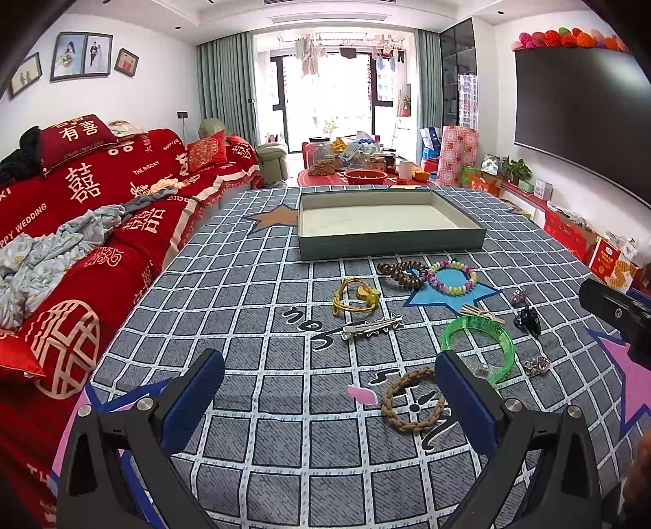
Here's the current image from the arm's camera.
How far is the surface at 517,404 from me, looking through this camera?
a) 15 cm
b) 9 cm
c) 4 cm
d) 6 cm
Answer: d)
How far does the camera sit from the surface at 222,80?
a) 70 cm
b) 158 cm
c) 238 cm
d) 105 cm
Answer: c)
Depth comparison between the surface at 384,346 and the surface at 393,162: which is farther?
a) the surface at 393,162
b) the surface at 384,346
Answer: a)
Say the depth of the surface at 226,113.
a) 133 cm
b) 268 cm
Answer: b)
